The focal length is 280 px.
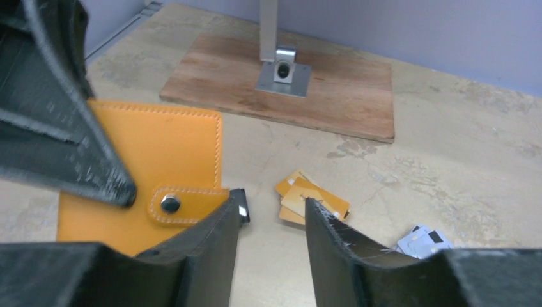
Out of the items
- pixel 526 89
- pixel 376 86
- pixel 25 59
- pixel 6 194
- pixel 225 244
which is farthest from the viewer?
pixel 526 89

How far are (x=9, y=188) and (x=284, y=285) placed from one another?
425 mm

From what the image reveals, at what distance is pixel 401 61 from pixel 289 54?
1.004ft

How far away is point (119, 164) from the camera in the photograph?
0.439 ft

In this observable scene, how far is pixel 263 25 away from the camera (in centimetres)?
46.8

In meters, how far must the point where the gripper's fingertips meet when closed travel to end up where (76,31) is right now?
0.146

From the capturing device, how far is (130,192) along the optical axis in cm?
13.5

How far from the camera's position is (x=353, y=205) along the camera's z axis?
1.379 ft

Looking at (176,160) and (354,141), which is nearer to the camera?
(176,160)

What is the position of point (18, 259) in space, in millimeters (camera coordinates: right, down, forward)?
(-30, 12, 32)

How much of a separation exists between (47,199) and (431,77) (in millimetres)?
751

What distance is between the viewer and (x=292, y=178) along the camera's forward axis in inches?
16.46

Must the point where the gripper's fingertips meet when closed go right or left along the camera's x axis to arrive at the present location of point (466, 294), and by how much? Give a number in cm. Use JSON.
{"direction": "right", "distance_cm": 2.3}

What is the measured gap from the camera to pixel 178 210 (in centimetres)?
14.3

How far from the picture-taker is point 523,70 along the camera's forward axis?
57.8 centimetres

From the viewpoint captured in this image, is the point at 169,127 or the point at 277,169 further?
the point at 277,169

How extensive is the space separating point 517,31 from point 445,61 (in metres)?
0.126

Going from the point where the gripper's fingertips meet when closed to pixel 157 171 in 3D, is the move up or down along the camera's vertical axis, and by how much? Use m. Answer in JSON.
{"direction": "up", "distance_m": 0.019}

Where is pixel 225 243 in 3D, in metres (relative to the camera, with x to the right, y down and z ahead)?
(-0.018, 0.031, 0.099)

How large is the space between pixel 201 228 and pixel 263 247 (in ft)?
0.975

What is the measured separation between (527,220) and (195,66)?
2.095 ft

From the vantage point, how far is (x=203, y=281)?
0.068m

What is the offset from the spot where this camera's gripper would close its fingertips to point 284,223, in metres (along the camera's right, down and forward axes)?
(0.014, 0.069, 0.250)

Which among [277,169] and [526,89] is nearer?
[277,169]

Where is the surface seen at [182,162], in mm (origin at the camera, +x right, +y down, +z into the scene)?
(-50, 3, 148)

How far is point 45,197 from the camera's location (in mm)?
399

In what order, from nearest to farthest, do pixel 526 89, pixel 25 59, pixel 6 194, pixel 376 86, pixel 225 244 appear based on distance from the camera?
pixel 225 244 → pixel 25 59 → pixel 6 194 → pixel 376 86 → pixel 526 89
